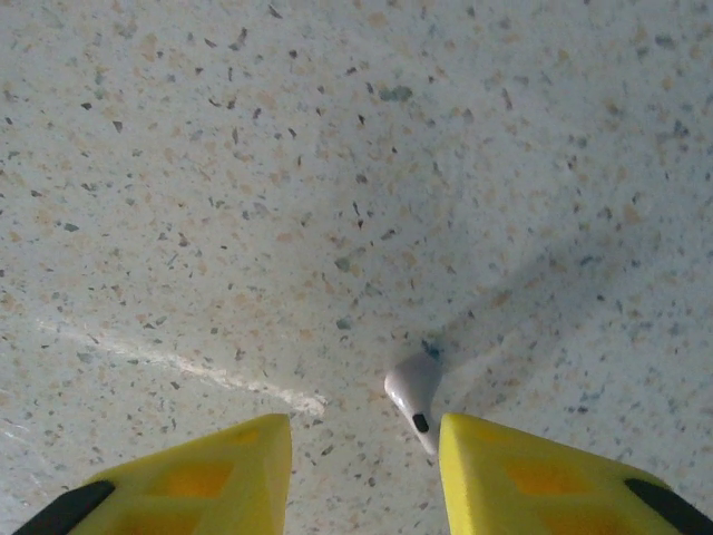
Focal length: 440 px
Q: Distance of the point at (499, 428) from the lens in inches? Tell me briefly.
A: The point at (499, 428) is at a depth of 3.2 inches.
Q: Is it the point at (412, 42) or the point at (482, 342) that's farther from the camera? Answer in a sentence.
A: Of the point at (412, 42) and the point at (482, 342), the more distant from the viewpoint is the point at (482, 342).
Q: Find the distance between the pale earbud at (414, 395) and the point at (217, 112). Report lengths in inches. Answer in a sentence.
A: Measured in 3D, the distance from the pale earbud at (414, 395) to the point at (217, 112) is 3.6 inches.
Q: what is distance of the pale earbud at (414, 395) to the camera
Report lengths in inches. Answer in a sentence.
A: The distance between the lens and the pale earbud at (414, 395) is 4.8 inches.
